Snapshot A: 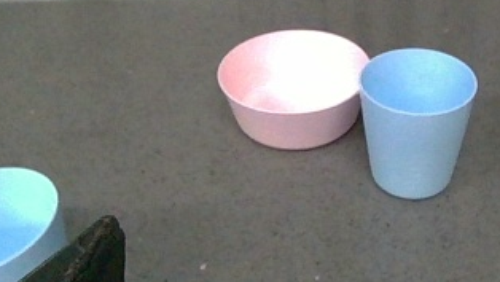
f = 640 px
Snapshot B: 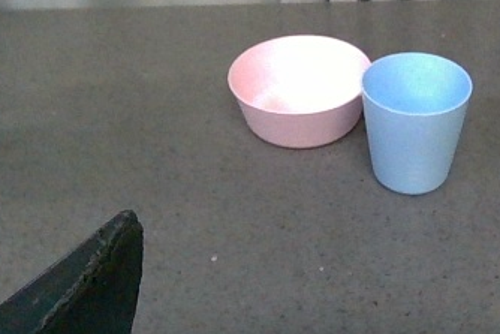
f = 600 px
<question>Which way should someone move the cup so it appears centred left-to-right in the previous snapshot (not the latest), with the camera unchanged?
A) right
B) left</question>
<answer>B)</answer>
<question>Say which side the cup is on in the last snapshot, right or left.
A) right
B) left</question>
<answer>A)</answer>
